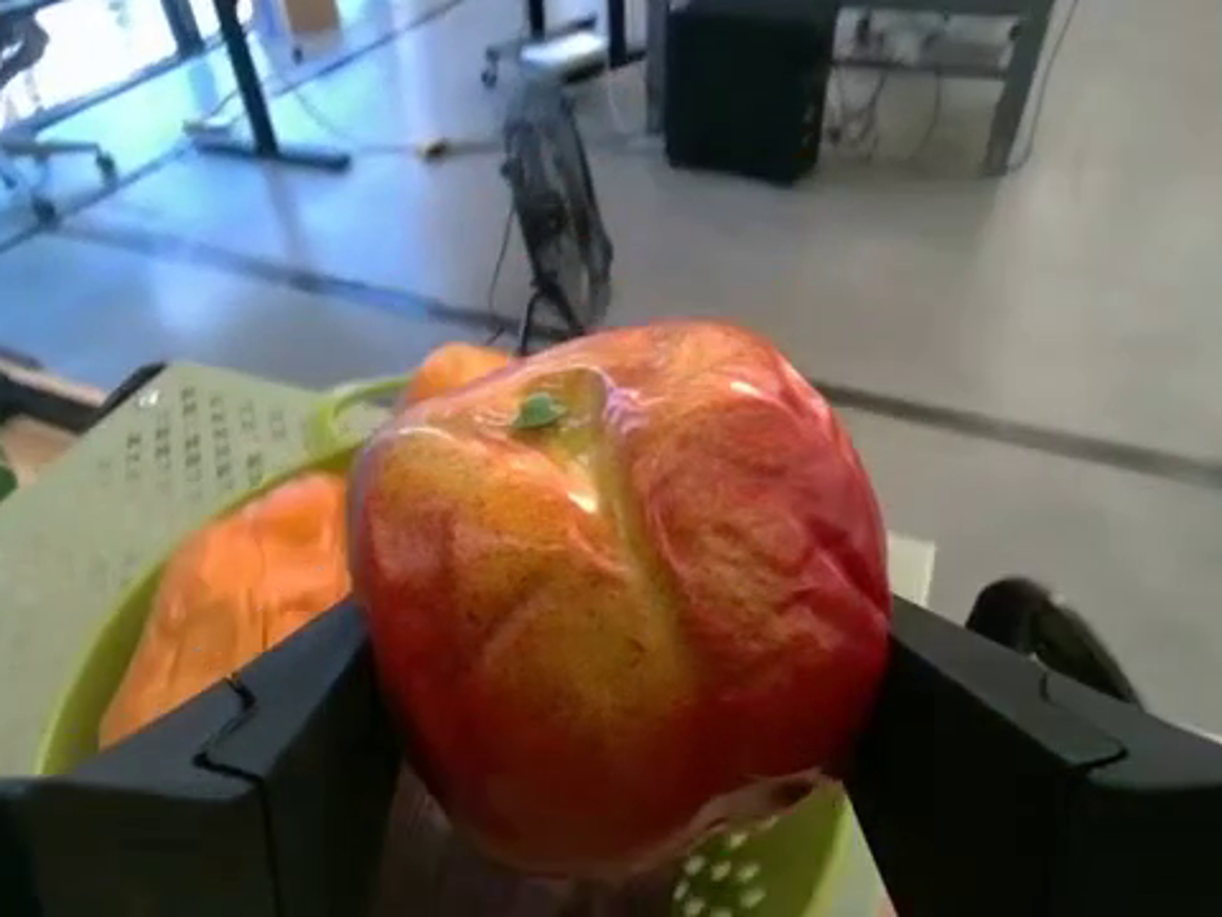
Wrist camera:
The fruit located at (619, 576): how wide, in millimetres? 52mm
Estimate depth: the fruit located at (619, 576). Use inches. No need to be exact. 3in
